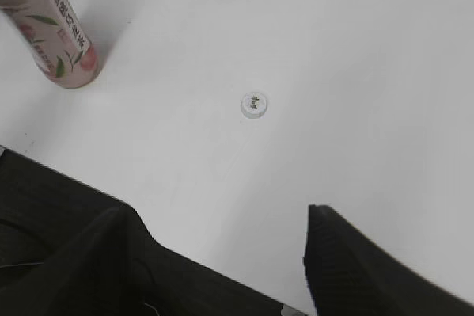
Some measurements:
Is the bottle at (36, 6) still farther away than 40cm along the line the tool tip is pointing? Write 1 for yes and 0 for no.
0
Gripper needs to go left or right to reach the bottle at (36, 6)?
left
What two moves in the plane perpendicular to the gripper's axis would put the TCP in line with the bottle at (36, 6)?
15.1cm left / 5.0cm up
